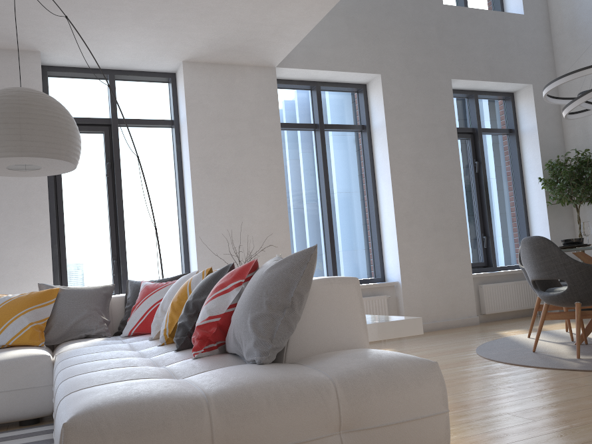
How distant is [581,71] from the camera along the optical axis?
173 inches

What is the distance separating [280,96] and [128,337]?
3.66 meters

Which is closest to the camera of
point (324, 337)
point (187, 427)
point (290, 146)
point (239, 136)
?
point (187, 427)

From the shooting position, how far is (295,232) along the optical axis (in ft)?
22.0

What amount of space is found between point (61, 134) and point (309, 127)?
404 cm

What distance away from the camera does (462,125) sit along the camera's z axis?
25.6 ft

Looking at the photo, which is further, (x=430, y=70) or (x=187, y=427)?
(x=430, y=70)

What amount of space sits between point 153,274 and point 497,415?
13.4 feet

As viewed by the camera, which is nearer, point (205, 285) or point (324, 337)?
point (324, 337)

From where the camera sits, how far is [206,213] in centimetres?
587

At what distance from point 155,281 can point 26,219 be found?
1.57 metres

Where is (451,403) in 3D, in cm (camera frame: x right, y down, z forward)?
(83, 97, 310)

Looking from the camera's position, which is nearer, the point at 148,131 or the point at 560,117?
the point at 148,131

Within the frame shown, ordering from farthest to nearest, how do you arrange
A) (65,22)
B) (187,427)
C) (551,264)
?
(65,22), (551,264), (187,427)

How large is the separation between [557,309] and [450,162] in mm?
2420

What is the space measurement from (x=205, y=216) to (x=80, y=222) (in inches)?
48.7

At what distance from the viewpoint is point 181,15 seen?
4.98 m

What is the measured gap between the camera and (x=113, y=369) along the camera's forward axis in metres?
2.35

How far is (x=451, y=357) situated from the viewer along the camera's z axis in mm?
4675

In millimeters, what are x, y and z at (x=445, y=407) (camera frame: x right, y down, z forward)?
(513, 634, 1998)

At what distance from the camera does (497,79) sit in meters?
7.52

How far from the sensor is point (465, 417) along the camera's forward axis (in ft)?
9.20

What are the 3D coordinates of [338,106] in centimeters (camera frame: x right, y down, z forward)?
(51, -140, 712)
